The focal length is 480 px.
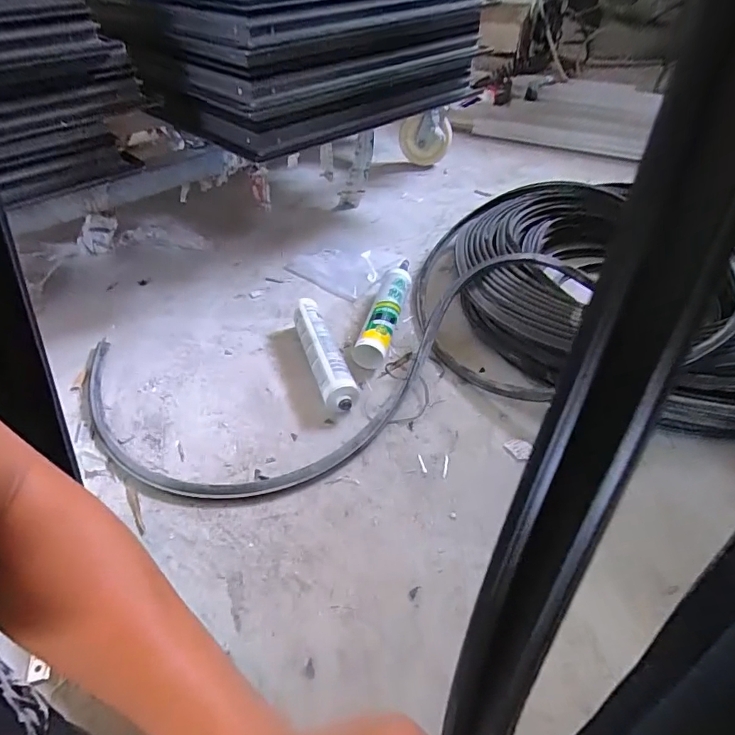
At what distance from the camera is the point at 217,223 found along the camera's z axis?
4.075ft

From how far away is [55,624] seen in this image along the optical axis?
0.251m

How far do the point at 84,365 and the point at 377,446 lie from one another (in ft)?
1.606

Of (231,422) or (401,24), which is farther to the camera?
(401,24)

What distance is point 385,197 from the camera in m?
1.196

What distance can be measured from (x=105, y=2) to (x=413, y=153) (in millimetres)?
784

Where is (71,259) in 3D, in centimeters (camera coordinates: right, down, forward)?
(-61.8, -22.6, 100.6)

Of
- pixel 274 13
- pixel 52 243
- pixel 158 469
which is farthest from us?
pixel 52 243

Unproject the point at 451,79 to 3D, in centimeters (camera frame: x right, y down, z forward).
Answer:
(16.6, -56.7, 94.9)

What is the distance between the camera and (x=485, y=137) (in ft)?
5.060

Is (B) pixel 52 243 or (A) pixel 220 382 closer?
(A) pixel 220 382

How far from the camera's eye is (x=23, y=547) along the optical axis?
252 mm

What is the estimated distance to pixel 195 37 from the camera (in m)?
0.736

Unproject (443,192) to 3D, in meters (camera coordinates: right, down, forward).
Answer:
(0.192, -0.443, 1.224)

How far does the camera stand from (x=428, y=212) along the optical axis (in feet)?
3.730

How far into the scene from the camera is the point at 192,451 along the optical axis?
0.631m

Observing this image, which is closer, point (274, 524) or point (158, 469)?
point (274, 524)

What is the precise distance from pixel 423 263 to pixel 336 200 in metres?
0.399

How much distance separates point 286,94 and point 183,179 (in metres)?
0.257

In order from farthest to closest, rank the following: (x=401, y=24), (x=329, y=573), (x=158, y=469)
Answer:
(x=401, y=24) > (x=158, y=469) > (x=329, y=573)

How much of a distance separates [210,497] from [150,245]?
2.293 ft

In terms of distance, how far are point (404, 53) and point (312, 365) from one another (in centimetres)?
59.4

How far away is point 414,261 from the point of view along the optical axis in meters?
0.970
